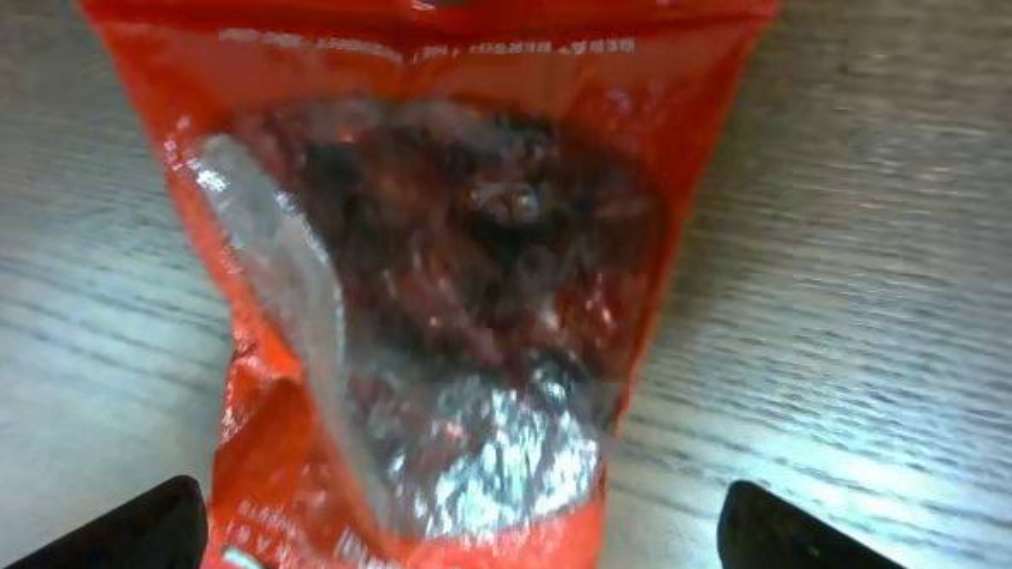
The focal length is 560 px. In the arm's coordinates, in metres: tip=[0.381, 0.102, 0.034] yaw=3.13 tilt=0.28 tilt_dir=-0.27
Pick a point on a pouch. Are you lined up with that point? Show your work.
Pouch: pixel (429, 293)
Going straight down, the gripper lands at: (470, 480)
Gap right in the image ≈ -0.008 m
Gap up in the image ≈ 0.035 m
Image right, in the arm's axes = (cos(yaw), sin(yaw)) = (cos(3.13), sin(3.13)) = (-1.000, 0.012)
Image up, in the arm's axes = (-sin(yaw), cos(yaw)) = (-0.012, -1.000)
Move = gap right × image right + gap up × image up = -0.008 × (-1.000, 0.012) + 0.035 × (-0.012, -1.000) = (0.008, -0.035) m
New position = tip + move = (0.381, 0.102) + (0.008, -0.035) = (0.389, 0.067) m
Length of the move = √(0.008² + (-0.035)²) = 0.036 m
Lined up (within 0.02 m)? 0.036 ≥ 0.02, so no
